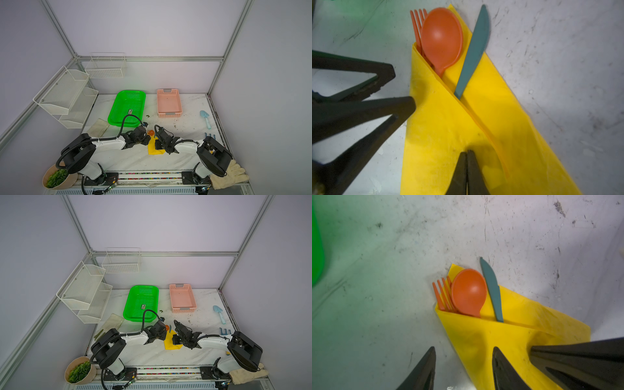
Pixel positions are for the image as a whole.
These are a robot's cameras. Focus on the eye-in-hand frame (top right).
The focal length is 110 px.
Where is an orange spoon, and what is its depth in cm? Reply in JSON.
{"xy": [442, 37], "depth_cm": 9.4}
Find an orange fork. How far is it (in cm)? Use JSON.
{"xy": [417, 22], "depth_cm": 11.5}
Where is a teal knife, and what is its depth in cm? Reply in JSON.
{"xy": [474, 52], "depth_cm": 9.2}
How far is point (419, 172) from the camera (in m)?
0.117
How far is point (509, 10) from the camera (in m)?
0.085
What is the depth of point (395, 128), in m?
0.084
